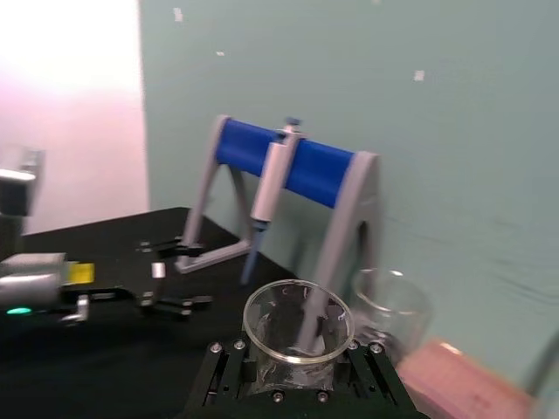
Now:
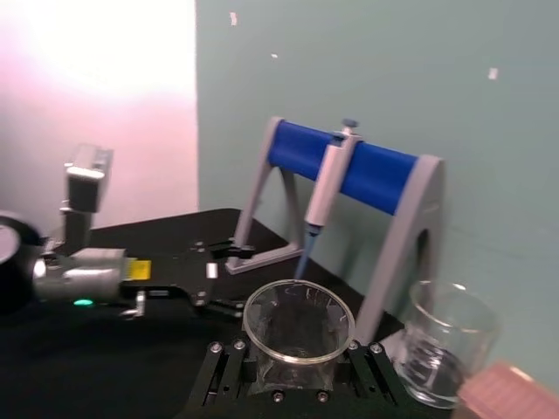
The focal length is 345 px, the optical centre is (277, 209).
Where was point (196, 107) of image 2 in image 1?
[142, 105]
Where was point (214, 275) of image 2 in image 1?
[160, 274]
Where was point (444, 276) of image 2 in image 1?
[382, 264]
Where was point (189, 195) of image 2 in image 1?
[139, 194]
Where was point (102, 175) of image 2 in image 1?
[33, 176]
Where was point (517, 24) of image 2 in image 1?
[437, 32]
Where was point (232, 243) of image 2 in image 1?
[180, 241]
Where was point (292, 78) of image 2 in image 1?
[238, 77]
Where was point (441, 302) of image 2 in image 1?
[382, 289]
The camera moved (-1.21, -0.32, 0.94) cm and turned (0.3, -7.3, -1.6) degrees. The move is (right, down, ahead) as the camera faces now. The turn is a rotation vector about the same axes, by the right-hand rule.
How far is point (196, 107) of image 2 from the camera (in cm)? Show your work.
Same point in image 1: (142, 105)
Lens distortion: small
Without the rotation = (142, 105) rotated by (-0.3, 7.3, 1.6) degrees = (193, 108)
Disparity in x = 193 − 196 = -3 px, too small to triangulate
Estimated depth ≈ 104.3 cm
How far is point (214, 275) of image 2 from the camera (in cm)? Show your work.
Same point in image 1: (160, 274)
Lens distortion: small
Without the rotation = (160, 274) rotated by (-0.3, 7.3, 1.6) degrees = (205, 271)
Disparity in x = 205 − 214 = -9 px, too small to triangulate
Estimated depth ≈ 38.0 cm
